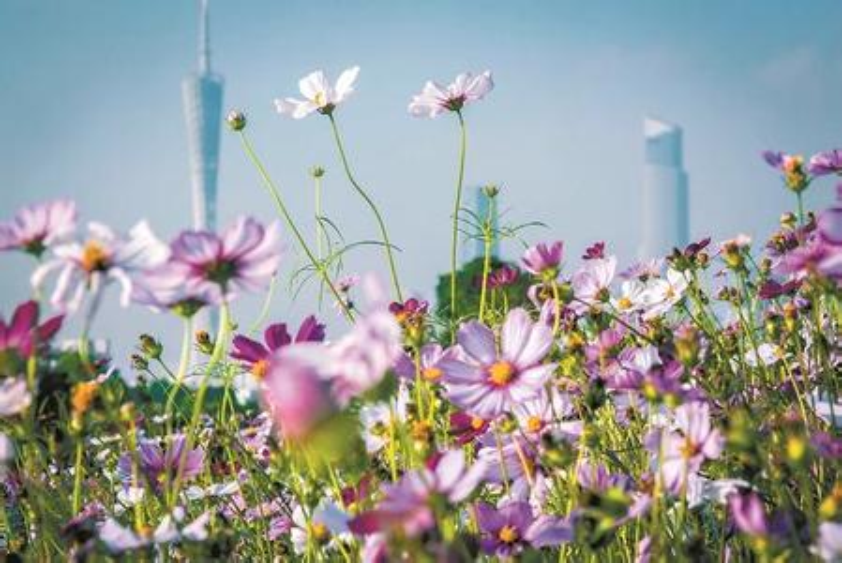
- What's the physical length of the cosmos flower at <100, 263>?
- I make the cosmos flower at <100, 263> about 2.9 inches.
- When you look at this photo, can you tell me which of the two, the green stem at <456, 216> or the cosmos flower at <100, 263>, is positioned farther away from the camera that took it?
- The green stem is further.
